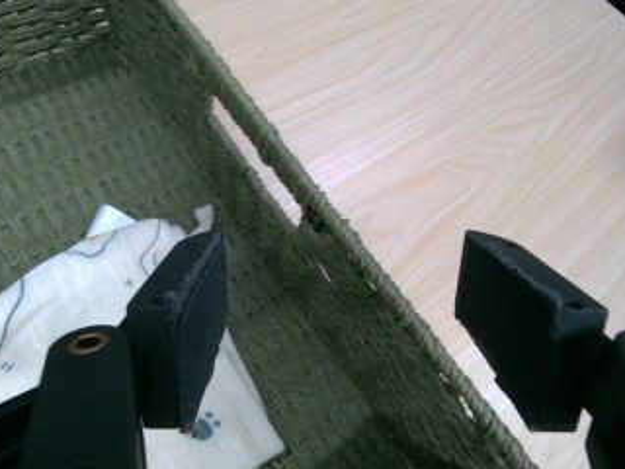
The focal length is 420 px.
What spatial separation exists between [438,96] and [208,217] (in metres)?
0.232

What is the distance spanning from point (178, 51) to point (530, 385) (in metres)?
0.200

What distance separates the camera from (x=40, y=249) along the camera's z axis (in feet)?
0.801

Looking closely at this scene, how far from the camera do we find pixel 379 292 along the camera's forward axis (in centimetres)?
15.8

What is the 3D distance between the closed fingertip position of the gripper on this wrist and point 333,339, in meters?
0.139

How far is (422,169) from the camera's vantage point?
332 mm

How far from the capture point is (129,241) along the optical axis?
0.773 ft

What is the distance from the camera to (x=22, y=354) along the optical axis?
0.671ft

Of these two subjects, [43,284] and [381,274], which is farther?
[43,284]

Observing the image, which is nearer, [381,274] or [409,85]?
[381,274]

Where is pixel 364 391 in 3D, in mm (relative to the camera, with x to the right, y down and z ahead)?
(29, 89, 239)

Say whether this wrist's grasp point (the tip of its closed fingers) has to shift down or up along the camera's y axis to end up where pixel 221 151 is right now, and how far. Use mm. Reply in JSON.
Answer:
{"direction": "up", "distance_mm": 52}

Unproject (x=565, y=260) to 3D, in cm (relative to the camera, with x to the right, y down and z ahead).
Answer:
(19.3, 2.0, 32.4)

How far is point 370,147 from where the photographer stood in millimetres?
330

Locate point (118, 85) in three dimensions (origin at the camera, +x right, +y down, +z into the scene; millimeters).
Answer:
(-140, -108, 300)

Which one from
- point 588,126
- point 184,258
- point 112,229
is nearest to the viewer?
point 184,258

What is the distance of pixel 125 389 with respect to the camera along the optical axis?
57 millimetres

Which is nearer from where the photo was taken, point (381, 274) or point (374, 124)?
point (381, 274)

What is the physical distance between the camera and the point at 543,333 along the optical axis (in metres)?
0.072

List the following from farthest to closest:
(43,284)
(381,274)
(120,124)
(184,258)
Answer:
(120,124) > (43,284) > (381,274) > (184,258)

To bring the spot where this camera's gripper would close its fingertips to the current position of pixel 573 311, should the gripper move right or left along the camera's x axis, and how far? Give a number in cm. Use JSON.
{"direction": "right", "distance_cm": 3.3}

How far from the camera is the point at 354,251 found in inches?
6.29

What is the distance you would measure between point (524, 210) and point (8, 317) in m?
0.348

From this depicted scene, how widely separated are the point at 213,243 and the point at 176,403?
0.035 m

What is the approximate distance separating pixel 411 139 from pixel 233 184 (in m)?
0.166

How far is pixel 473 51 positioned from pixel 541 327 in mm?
398

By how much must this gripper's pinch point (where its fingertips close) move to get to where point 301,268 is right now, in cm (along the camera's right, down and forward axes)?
(-1.4, 1.1, 10.5)
